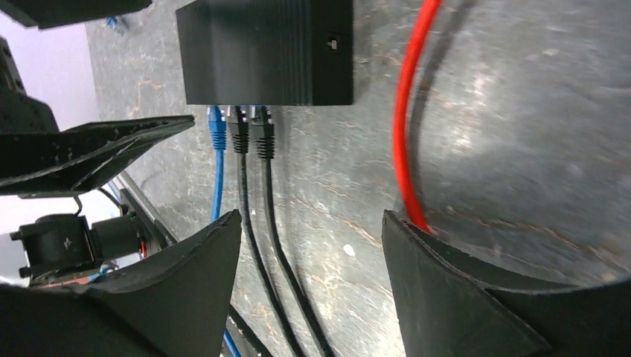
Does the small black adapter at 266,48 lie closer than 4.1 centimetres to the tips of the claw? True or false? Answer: false
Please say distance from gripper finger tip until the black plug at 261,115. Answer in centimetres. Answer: 9
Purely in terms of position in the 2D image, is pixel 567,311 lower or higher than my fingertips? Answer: lower
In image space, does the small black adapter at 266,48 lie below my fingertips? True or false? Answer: false
